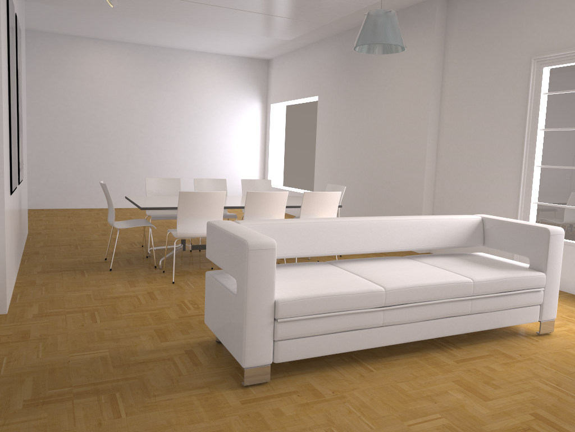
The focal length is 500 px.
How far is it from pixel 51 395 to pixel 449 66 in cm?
607

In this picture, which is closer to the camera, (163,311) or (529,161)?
(163,311)

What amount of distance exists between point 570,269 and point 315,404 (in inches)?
149

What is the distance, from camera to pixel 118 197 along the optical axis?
1075 cm

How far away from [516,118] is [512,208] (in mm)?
1049

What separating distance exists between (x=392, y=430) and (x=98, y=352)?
6.30 feet

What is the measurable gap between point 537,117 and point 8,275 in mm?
5484

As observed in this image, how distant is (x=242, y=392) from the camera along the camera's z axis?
277 cm

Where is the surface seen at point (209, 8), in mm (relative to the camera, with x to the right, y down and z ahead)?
(-1114, -2794, 7079)

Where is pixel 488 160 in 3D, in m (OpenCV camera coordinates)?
(2.48, -0.56, 6.15)

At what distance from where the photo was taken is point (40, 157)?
395 inches

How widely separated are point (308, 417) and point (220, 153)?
9.49 metres

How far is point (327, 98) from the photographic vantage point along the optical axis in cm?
934

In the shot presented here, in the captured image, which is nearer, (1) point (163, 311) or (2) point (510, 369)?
(2) point (510, 369)

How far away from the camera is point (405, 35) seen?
7.29 metres

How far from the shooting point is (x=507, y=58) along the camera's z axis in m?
5.87

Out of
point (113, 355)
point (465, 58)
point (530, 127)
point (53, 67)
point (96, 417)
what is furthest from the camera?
point (53, 67)

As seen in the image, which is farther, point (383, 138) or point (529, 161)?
point (383, 138)

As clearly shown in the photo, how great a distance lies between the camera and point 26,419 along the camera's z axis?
2424 millimetres

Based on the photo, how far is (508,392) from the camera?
9.52ft

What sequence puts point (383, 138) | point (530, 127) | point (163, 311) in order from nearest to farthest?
point (163, 311), point (530, 127), point (383, 138)

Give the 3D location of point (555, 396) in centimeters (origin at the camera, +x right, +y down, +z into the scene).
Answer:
(155, 110, 288)

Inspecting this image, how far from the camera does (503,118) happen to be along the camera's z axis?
5929 mm
